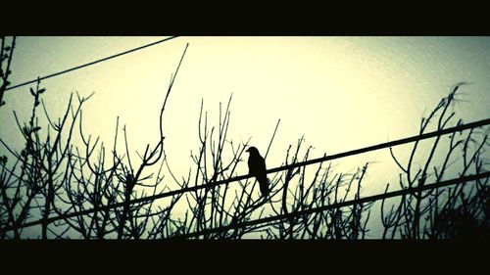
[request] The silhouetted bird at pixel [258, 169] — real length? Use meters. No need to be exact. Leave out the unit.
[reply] 0.31
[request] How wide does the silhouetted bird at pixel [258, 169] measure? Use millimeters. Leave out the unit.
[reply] 101
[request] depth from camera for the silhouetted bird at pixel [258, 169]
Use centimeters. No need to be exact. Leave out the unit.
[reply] 287
